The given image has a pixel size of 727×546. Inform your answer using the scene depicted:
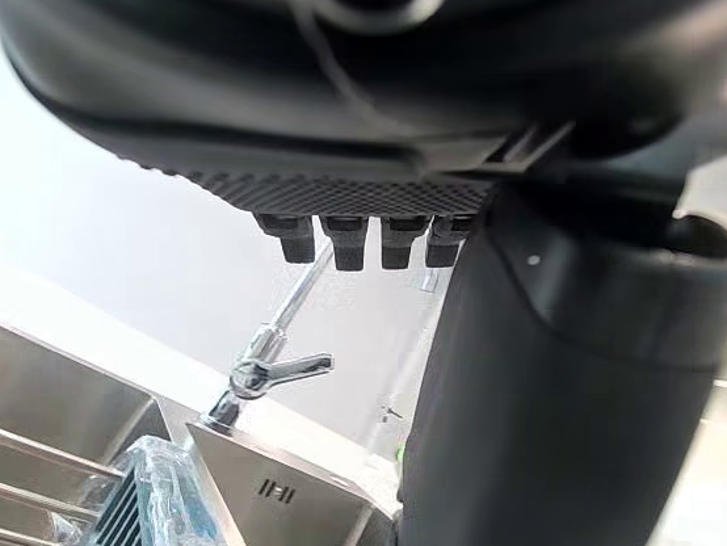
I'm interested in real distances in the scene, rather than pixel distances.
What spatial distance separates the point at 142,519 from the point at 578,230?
0.878 ft

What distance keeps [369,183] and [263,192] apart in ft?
0.074

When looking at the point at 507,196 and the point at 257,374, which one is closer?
the point at 507,196

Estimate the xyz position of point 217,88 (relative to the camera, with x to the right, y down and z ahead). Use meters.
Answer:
(-0.017, -0.021, 0.047)

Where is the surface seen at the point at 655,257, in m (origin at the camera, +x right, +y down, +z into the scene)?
(0.031, -0.002, 0.041)

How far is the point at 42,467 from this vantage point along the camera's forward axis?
0.340 metres

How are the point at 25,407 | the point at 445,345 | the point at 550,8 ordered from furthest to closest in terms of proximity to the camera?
the point at 25,407
the point at 445,345
the point at 550,8

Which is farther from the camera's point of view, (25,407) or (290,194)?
(25,407)

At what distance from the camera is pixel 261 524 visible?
441mm

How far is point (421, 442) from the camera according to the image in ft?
0.223

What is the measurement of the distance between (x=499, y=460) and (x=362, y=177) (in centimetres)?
4.6

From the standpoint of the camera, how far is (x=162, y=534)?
19.7cm

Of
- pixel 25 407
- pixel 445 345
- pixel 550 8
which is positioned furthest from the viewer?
pixel 25 407

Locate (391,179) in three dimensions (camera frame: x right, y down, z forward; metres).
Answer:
(0.004, -0.014, 0.062)

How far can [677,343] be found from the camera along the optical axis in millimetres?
42

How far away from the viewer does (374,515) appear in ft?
1.695

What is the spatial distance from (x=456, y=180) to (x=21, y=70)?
2.21 inches

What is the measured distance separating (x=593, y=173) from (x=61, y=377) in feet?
1.493

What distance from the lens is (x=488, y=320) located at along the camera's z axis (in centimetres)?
5.6

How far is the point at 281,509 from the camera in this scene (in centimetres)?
45.7

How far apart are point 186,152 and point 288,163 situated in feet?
0.044

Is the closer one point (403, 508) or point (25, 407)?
point (403, 508)

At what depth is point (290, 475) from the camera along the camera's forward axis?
0.467 m
